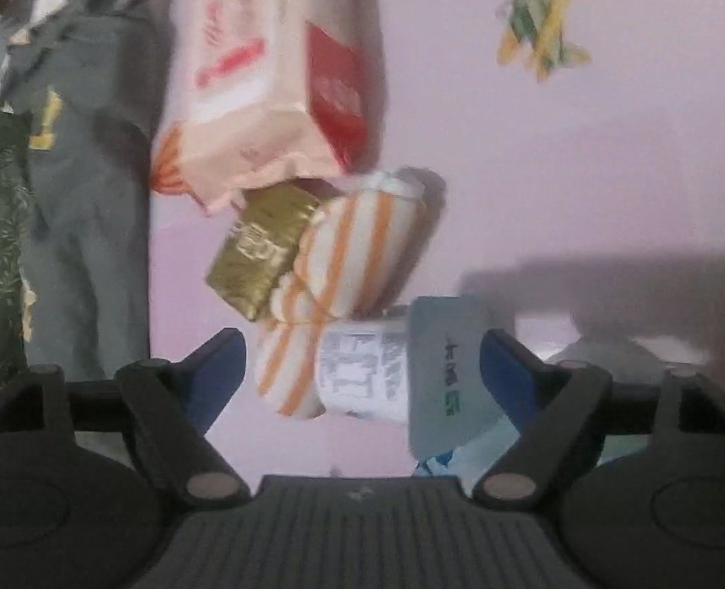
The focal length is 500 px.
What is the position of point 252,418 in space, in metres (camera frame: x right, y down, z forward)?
(-0.066, 0.077, 0.295)

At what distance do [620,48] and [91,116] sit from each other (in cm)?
36.3

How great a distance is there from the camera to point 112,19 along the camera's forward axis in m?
0.331

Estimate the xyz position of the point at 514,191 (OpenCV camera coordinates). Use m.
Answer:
(0.067, -0.044, 0.210)

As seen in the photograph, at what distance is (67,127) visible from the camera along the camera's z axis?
35.1cm

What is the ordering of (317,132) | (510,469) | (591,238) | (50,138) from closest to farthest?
(510,469) → (591,238) → (317,132) → (50,138)

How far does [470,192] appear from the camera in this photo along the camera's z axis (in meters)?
0.223

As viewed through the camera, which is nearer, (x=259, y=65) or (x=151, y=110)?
(x=259, y=65)

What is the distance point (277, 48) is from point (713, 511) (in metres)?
0.254

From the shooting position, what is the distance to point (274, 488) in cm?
6.2

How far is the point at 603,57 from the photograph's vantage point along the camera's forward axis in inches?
7.19

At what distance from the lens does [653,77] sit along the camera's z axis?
0.170 meters

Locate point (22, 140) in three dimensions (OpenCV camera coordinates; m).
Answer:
(-0.470, -0.195, 0.552)

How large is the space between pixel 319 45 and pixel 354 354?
15.1 centimetres

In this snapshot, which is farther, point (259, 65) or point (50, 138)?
point (50, 138)

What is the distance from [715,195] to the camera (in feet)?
0.518

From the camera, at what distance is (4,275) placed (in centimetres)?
45.7

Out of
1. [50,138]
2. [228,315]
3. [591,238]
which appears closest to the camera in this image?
[591,238]

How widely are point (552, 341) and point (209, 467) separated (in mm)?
168

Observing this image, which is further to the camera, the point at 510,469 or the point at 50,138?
the point at 50,138

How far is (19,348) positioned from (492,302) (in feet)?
1.631

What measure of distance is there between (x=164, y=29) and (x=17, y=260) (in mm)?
312

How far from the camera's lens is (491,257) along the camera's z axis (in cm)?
21.7
